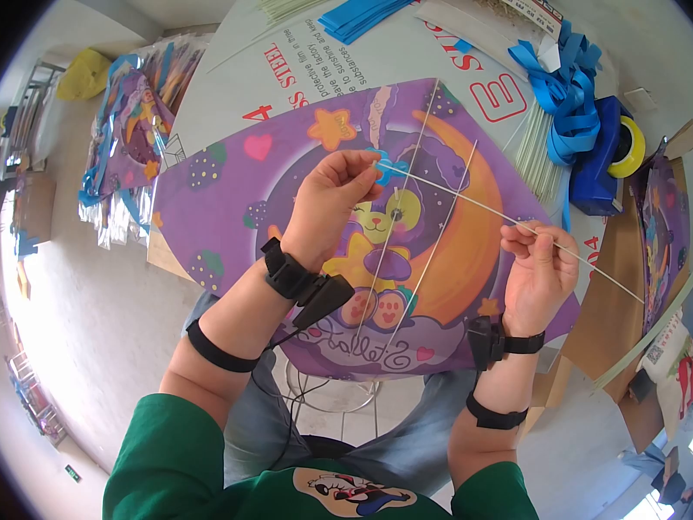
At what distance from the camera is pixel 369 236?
34.9 centimetres

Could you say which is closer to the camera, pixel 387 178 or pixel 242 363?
pixel 242 363

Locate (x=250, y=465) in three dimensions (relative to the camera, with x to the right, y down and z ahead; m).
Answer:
(-0.169, 0.341, 0.328)

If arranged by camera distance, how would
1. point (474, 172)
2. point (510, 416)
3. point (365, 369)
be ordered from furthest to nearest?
point (365, 369) > point (474, 172) > point (510, 416)

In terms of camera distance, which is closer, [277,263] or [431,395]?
[277,263]

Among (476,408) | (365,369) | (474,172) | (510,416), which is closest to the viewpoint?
(510,416)

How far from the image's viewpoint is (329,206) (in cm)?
24.9

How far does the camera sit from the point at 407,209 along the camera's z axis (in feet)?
1.12

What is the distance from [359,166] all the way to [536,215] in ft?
0.86

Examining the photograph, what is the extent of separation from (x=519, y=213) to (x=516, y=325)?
6.64 inches

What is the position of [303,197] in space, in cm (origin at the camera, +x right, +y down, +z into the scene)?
(-4.3, -6.2, 25.9)

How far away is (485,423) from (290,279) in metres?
0.30

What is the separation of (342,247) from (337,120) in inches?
6.79

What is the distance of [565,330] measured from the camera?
1.192 feet

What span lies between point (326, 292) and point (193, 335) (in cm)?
16.0

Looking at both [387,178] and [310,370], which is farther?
[310,370]

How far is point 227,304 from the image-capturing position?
0.822 ft

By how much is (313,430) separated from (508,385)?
976mm

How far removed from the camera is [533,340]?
234mm

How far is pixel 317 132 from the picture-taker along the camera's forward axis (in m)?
0.33

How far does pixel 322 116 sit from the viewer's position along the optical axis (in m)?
0.32

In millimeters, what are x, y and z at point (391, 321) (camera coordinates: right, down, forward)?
(64, 89, 372)

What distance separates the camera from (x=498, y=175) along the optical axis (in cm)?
32.0
